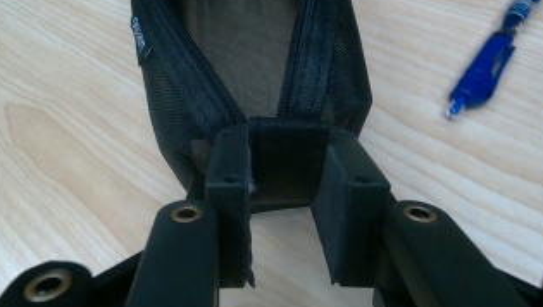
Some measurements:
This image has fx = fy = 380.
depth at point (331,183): 8.8 centimeters.
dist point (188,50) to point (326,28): 3.9 centimeters.
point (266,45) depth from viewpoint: 21.6 centimeters.
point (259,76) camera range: 20.3 centimeters.
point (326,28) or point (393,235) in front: Point (393,235).
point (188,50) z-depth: 10.2 centimeters.
